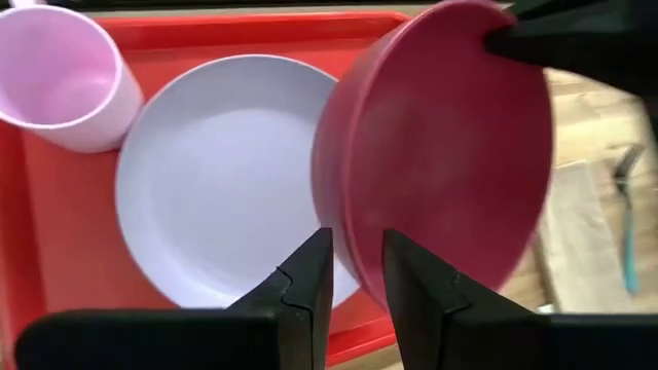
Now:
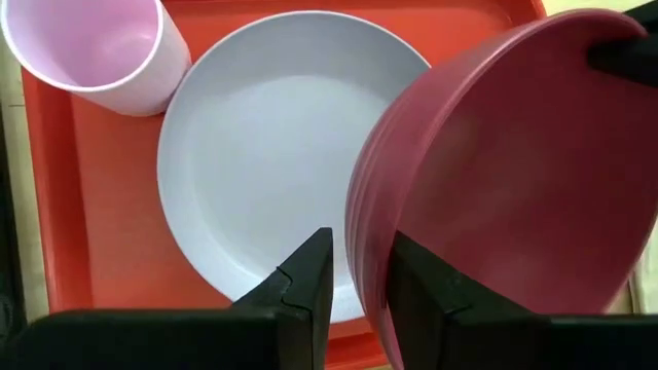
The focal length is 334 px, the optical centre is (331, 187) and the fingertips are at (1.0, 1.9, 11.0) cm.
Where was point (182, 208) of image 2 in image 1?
[143, 235]
